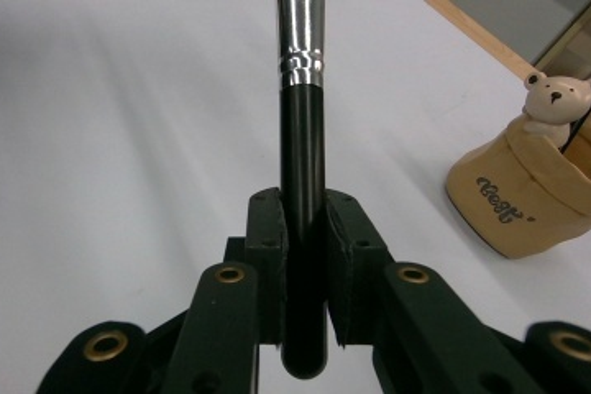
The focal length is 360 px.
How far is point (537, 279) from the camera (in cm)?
23.5
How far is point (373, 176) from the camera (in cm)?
25.9
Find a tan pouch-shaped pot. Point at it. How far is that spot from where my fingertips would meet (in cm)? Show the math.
Where the fingertips would meet: pixel (298, 217), depth ≈ 11.2 cm
Tan pouch-shaped pot: pixel (532, 194), depth ≈ 20.4 cm
Ahead = object depth - fingertip depth = 20.4 - 11.2 = 9.2 cm
Right of the fingertips ≈ 14.2 cm
Down from the fingertips ≈ -0.8 cm
Distance = √(ahead² + right² + down²) = √(9.2² + 14.2² + (-0.8)²) = 16.9 cm
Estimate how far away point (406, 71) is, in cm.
34.8
